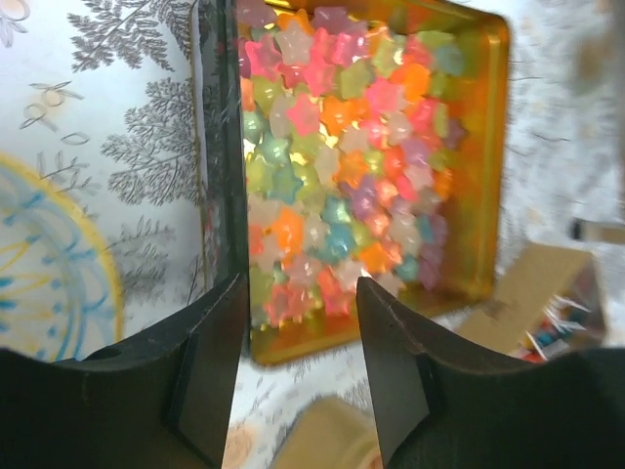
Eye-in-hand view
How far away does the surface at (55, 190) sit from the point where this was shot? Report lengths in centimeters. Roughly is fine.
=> Estimated at 16 centimeters.
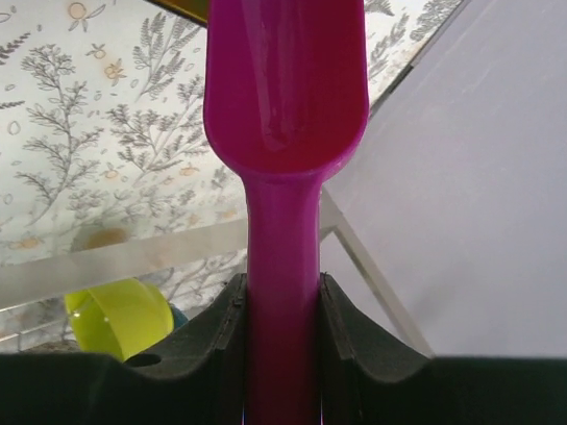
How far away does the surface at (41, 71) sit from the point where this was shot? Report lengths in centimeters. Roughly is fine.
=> Estimated at 22 centimeters.
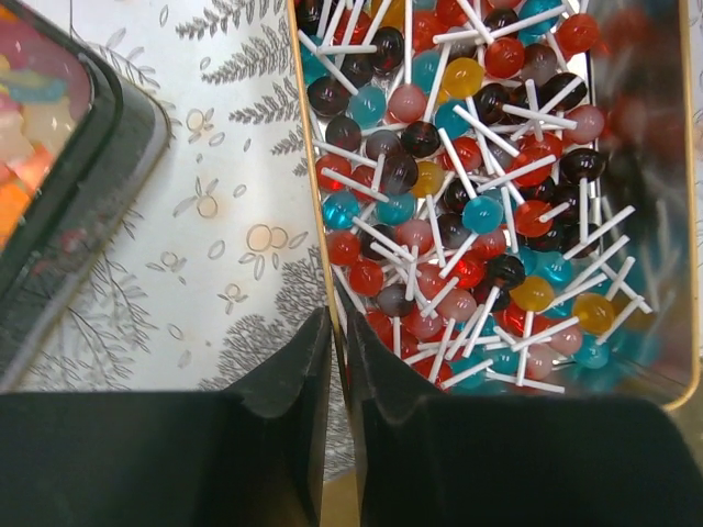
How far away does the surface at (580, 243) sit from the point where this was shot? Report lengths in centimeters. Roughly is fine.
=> Estimated at 16 centimeters.
